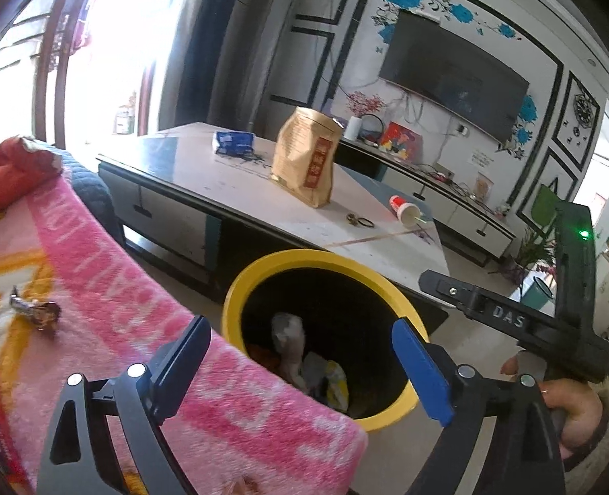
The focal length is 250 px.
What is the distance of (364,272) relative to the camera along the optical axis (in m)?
0.387

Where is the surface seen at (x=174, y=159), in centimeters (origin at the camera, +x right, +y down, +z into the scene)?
(-44.7, -30.5, 72.9)

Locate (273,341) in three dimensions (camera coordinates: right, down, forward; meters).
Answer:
(-0.047, 0.145, 0.362)

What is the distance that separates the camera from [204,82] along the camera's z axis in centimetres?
146.5

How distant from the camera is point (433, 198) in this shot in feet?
5.499

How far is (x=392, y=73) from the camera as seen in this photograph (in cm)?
157.0

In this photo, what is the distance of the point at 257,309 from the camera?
339 millimetres

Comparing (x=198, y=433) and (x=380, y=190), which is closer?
(x=198, y=433)

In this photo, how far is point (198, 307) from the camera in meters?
0.830

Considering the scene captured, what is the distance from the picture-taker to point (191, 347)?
0.087 meters

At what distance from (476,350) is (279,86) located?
2610 millimetres

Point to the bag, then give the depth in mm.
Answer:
(307, 166), 638 mm

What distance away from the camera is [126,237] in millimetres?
898

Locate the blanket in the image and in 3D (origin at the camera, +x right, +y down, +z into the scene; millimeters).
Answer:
[115,279], at (-175, 28, 177)

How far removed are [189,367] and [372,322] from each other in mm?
352

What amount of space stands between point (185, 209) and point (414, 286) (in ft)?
2.075

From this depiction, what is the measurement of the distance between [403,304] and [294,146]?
1.662ft

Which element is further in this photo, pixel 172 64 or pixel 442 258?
pixel 172 64

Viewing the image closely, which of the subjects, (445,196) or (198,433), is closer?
(198,433)
